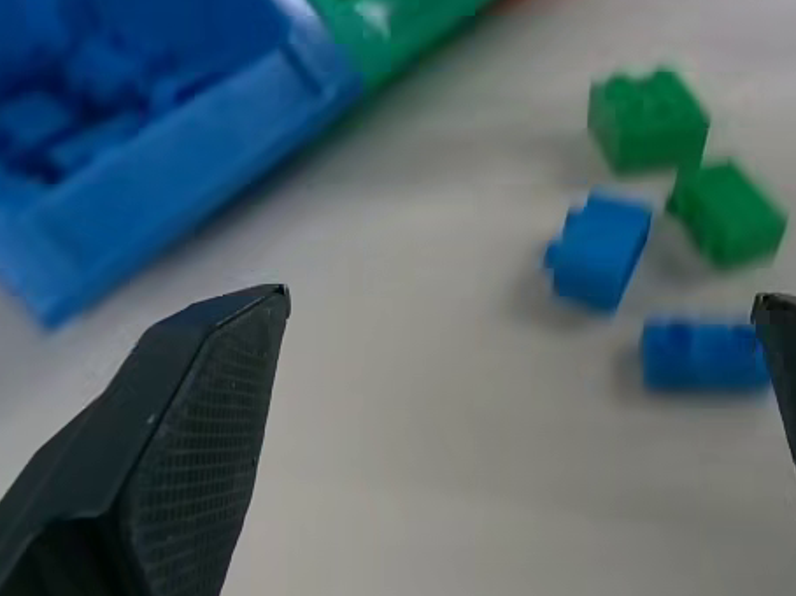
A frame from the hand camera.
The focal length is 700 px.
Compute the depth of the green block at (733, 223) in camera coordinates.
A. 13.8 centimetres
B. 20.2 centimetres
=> B. 20.2 centimetres
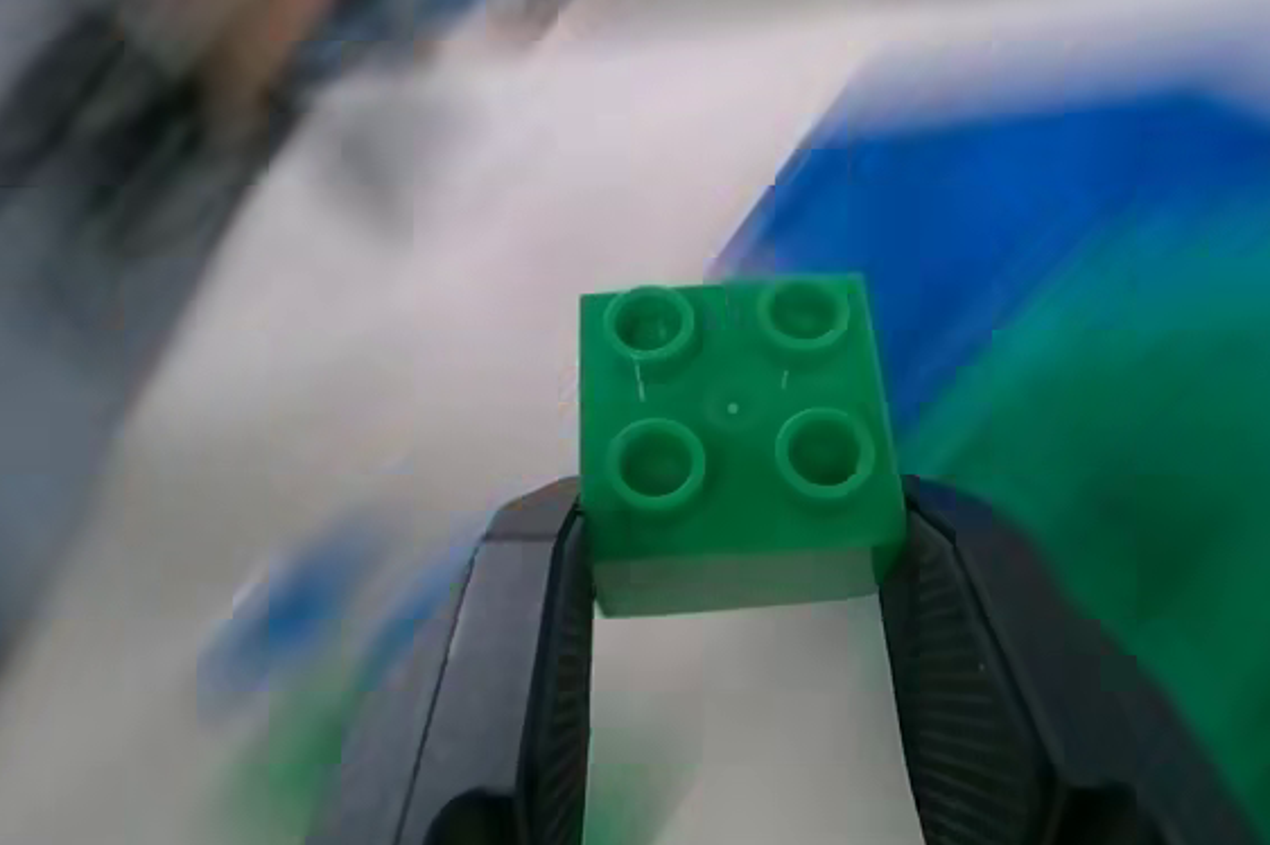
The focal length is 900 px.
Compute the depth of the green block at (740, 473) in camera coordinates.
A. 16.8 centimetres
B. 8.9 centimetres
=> B. 8.9 centimetres
